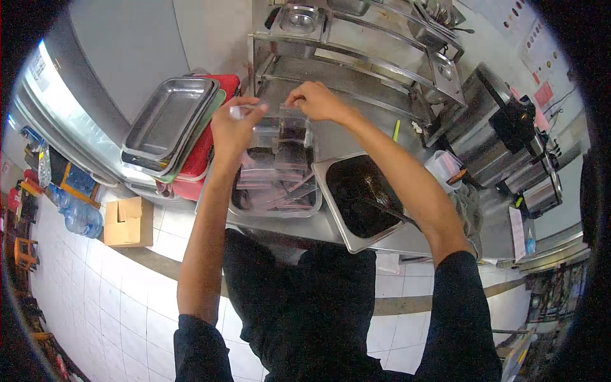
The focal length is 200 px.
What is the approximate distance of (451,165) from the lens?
0.43m

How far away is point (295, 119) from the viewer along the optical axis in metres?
0.42

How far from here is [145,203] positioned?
3.487ft

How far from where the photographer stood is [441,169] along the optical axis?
451mm

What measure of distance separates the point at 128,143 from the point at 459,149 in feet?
3.34

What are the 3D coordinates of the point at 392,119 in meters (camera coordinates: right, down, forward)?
(0.332, -0.276, 0.594)

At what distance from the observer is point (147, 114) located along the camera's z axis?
1.238ft

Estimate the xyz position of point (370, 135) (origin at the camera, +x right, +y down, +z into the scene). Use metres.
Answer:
(0.111, -0.095, 0.277)

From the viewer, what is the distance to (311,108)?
12.34 inches

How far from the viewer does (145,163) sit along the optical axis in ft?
1.21

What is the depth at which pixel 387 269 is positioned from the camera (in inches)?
37.70

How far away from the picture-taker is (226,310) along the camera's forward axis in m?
1.02

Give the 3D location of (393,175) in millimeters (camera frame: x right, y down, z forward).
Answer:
(146, -34, 272)
